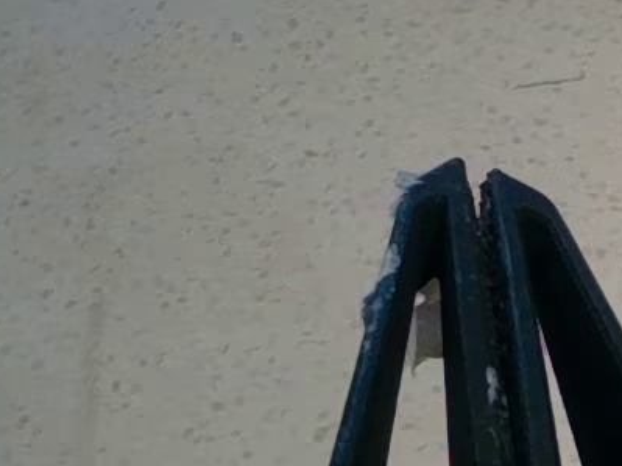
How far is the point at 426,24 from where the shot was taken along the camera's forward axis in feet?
1.259

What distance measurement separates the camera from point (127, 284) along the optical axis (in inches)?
13.34

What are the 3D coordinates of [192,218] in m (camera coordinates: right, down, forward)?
(-0.040, -0.005, 0.349)

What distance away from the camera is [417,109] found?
1.192ft

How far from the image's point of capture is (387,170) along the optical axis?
0.351 metres

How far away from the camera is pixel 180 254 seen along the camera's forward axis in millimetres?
342

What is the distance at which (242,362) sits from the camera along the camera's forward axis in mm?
321

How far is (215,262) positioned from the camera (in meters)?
0.340

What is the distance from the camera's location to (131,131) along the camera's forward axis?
0.369 metres

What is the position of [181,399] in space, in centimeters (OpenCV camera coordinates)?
(-3.9, 5.2, 31.6)

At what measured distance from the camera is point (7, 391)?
324 millimetres

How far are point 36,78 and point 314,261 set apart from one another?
13.3 cm

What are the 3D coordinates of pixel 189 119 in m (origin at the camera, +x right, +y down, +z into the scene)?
(-0.043, -0.041, 0.370)
